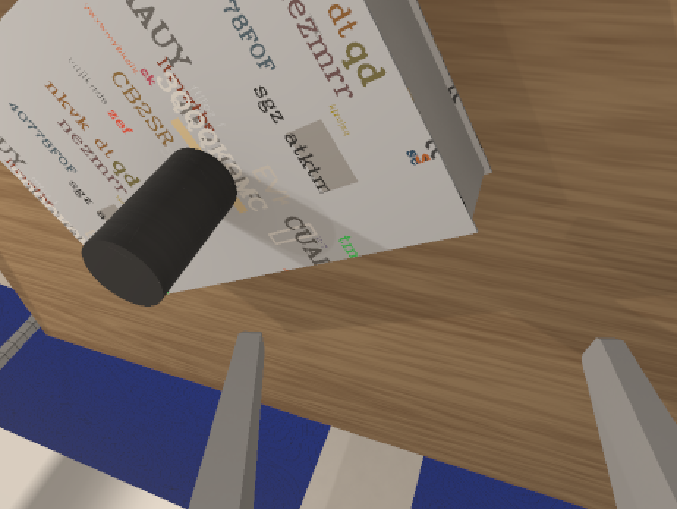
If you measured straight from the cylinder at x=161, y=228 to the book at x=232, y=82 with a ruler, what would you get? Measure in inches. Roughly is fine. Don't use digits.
Two inches.

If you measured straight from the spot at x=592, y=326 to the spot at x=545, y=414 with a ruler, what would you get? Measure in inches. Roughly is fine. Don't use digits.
Three inches.

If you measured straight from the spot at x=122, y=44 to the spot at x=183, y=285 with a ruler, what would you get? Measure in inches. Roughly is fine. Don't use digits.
Four inches.

